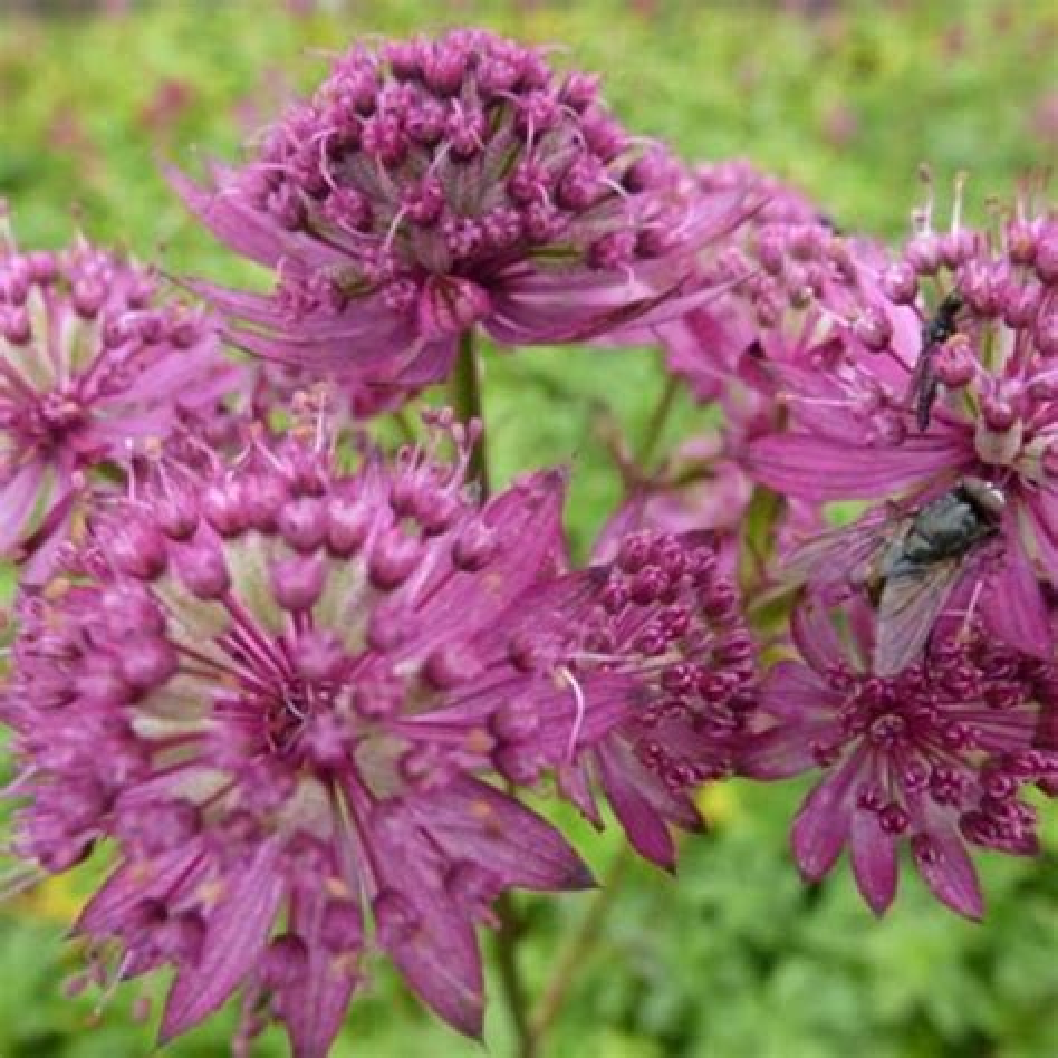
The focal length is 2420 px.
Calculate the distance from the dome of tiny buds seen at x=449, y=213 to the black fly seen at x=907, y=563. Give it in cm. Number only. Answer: 3.0
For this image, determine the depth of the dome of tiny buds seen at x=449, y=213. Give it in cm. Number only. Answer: 12.3
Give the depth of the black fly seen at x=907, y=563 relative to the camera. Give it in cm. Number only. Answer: 11.3
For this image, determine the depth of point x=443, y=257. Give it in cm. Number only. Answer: 12.3
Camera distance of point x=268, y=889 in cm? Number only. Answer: 10.7
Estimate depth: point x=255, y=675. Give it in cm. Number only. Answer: 11.2
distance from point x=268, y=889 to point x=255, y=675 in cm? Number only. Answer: 1.0
